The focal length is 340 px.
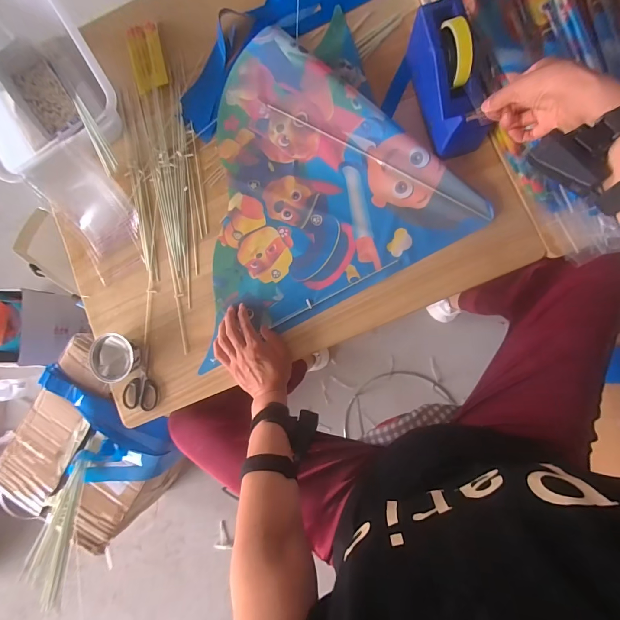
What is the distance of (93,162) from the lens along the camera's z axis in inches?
23.76

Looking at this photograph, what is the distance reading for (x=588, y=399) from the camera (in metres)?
0.51

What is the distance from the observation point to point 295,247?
1.976 feet

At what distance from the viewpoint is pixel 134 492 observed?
823mm

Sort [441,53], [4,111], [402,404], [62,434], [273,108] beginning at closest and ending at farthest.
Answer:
[441,53], [273,108], [4,111], [62,434], [402,404]

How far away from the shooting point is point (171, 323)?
617mm

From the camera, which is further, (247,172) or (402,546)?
(247,172)

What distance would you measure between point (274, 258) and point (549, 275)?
482 millimetres

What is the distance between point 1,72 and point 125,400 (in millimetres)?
664

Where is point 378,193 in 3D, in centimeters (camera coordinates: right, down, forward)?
(11.9, -20.3, 59.2)

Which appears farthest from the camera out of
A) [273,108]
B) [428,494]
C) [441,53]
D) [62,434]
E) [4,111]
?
[62,434]

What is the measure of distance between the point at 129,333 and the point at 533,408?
69.9 centimetres

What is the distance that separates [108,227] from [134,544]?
105.9cm

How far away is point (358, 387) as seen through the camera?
1106 mm

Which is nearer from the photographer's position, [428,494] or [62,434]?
[428,494]

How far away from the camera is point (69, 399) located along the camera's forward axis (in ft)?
2.69

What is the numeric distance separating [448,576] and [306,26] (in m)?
0.82

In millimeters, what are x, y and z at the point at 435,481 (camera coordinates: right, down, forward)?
(133, 181, 357)

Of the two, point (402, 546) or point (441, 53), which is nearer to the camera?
point (402, 546)

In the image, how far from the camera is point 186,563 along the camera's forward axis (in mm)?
1137

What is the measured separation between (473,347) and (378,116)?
0.75m

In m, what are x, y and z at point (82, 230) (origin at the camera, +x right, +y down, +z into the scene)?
(-0.433, -0.152, 0.646)

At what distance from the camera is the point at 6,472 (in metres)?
0.85
